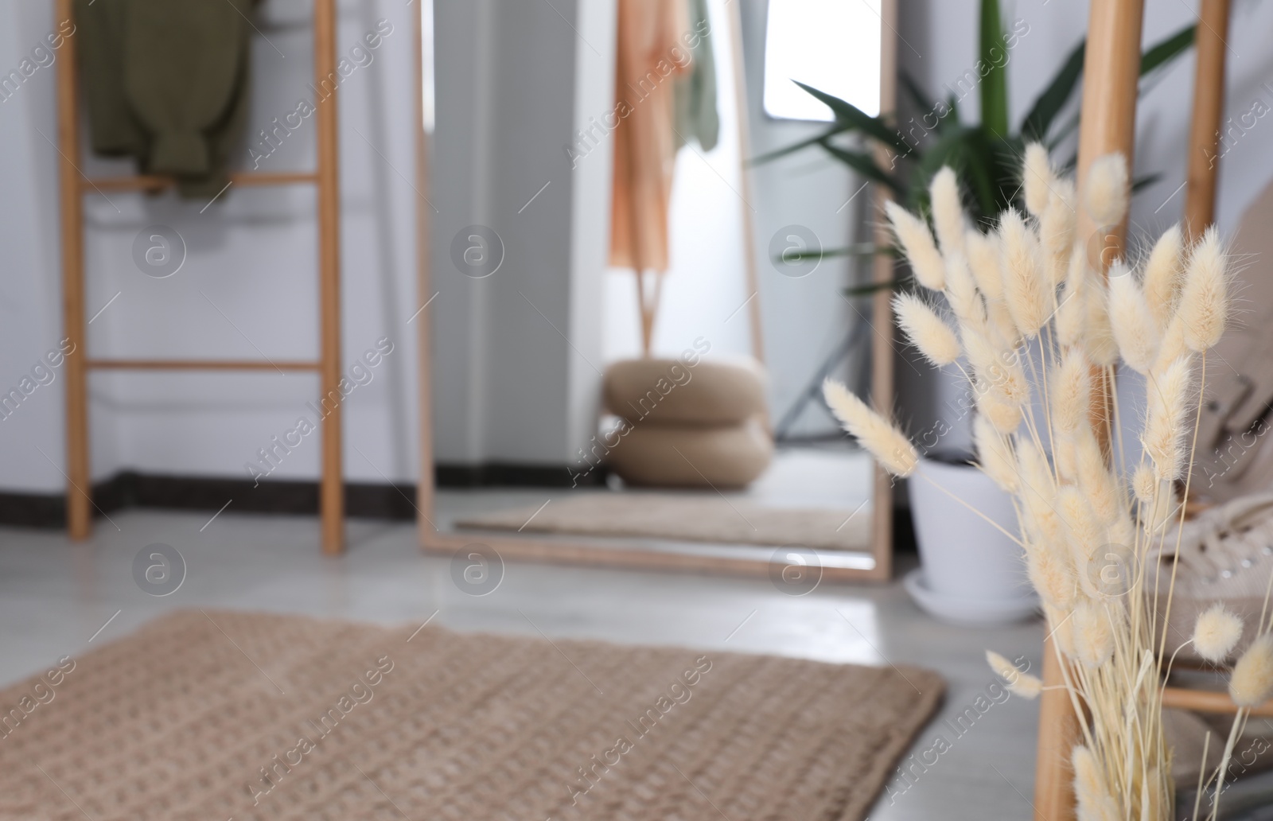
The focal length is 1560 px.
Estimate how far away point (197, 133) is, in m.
2.618
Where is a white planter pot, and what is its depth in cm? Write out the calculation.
Position in the image: (967, 547)
Endpoints: (936, 461), (992, 623)
Apparent size = √((992 - 936)² + (623 - 461)²) = 171 px
Actual size ≈ 24.6 cm
Distance = focal length × actual size / apparent size = 1560 × 24.6 / 171 = 224.4 cm
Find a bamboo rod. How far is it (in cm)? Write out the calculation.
Position in the image: (169, 181)
Endpoints: (80, 184), (317, 176)
Apparent size = √((317 - 80)² + (184 - 176)²) = 237 px
Actual size ≈ 40.9 cm
Distance = focal length × actual size / apparent size = 1560 × 40.9 / 237 = 269.2 cm
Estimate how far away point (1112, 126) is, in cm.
151.6
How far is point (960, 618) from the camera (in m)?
2.259
